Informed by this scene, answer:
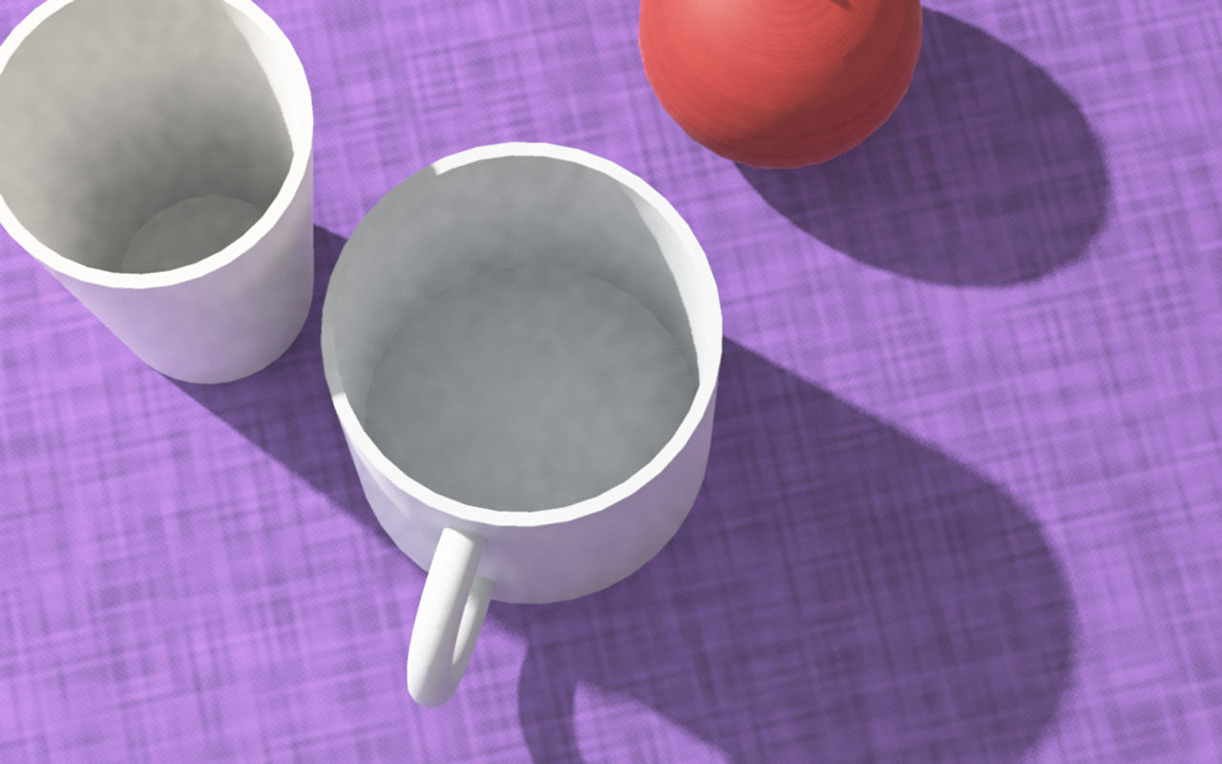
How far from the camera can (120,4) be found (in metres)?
0.659

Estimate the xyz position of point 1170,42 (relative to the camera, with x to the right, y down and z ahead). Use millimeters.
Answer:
(147, -89, 770)

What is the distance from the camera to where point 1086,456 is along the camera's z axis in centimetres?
73.9

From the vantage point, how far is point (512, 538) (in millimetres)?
659

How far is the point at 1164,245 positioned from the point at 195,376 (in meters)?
0.250

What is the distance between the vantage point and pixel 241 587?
73.0 cm

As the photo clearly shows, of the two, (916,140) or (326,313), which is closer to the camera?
(326,313)

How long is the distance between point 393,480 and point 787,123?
0.456ft

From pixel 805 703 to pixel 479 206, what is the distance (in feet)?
0.480

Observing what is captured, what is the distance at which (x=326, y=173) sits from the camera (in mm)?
760

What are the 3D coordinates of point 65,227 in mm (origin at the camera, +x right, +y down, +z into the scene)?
(-131, -37, 700)

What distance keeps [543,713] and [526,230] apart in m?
0.119

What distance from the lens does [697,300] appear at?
0.680 metres

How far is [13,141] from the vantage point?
661 mm

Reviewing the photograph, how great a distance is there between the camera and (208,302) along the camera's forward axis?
0.657 m

